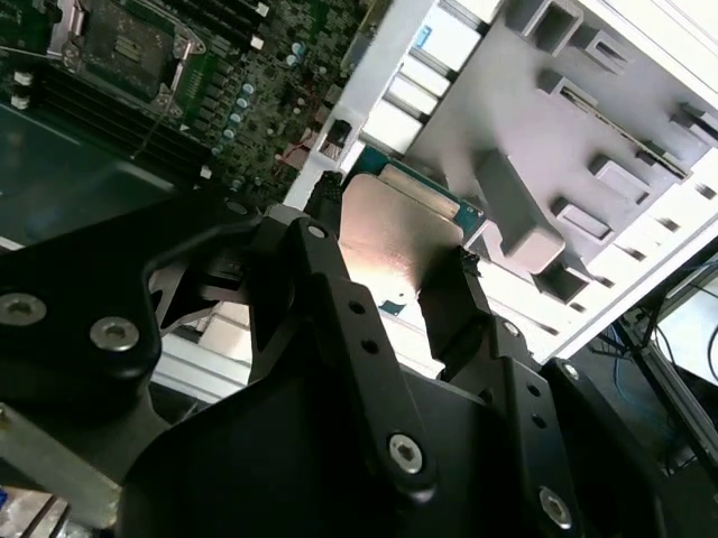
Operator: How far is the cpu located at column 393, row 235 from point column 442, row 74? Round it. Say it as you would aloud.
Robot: Twenty-six centimetres
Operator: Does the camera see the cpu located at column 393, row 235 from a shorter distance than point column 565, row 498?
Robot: No
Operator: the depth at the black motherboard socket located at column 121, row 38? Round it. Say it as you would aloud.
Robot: Thirty-three centimetres
